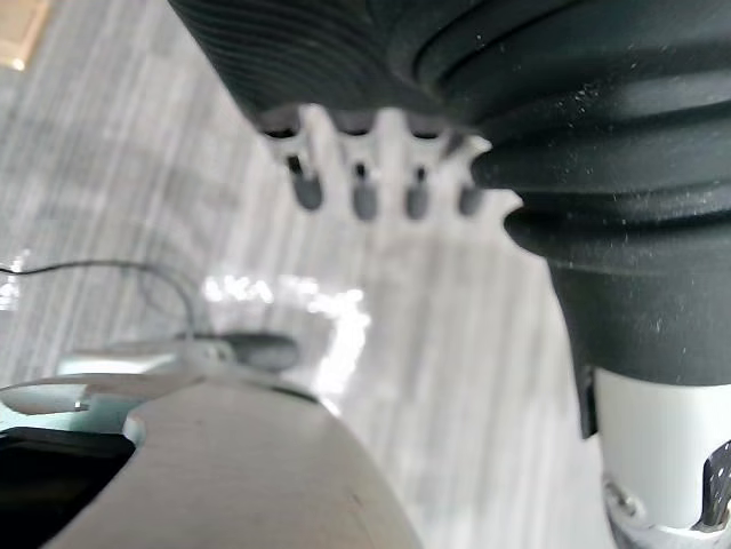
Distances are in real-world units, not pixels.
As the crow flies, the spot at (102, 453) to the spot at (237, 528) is 6.7 cm.
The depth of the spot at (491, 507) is 65.9 cm.
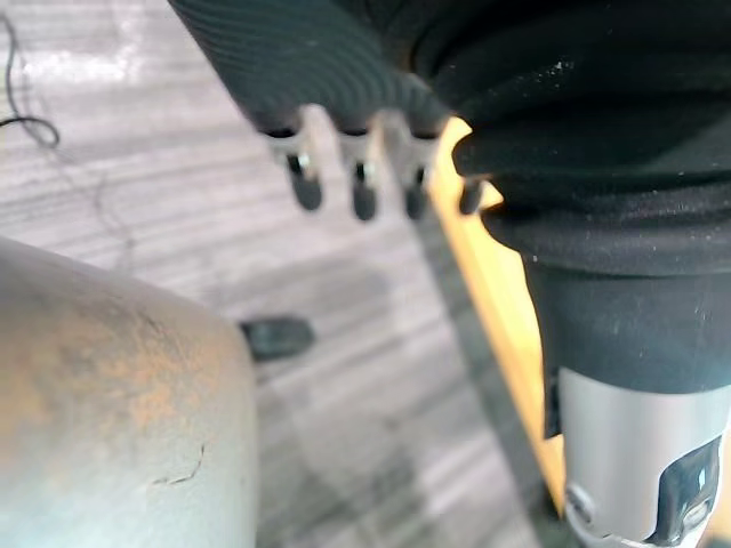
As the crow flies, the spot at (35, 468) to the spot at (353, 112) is 14.6 cm.
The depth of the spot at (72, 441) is 11.3 cm.
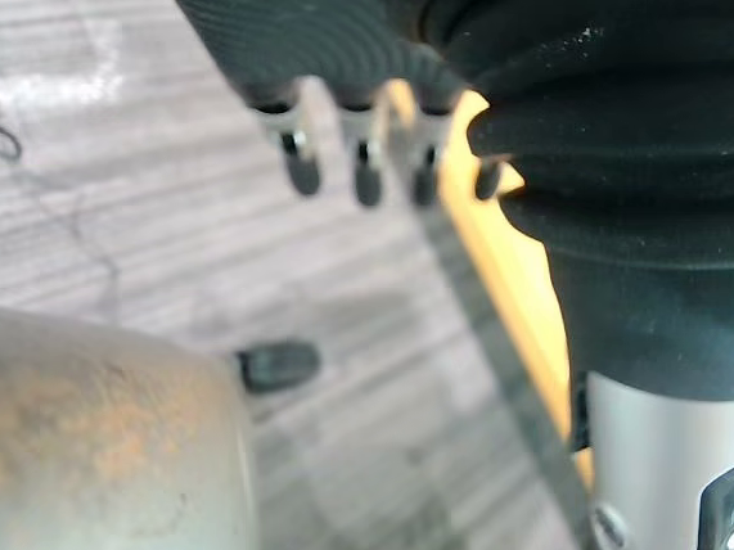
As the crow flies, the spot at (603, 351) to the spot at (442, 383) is 55.2 cm.
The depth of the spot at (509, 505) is 56.5 cm.
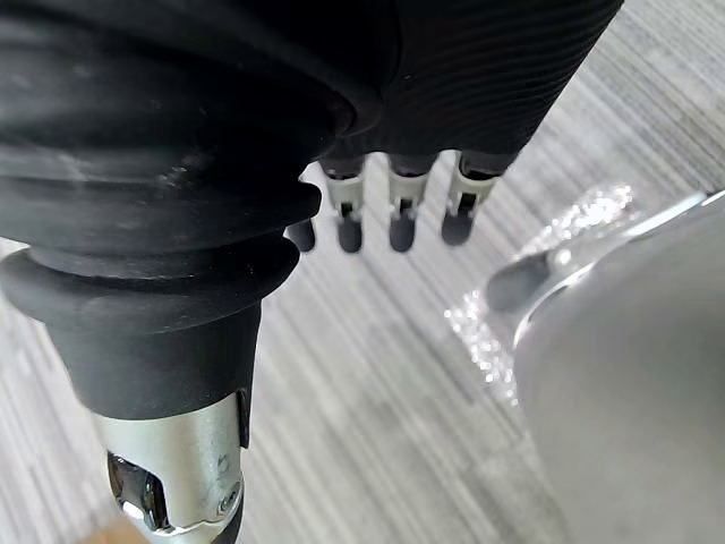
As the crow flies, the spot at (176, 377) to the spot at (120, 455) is 2.6 cm.
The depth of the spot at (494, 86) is 7.6 cm.
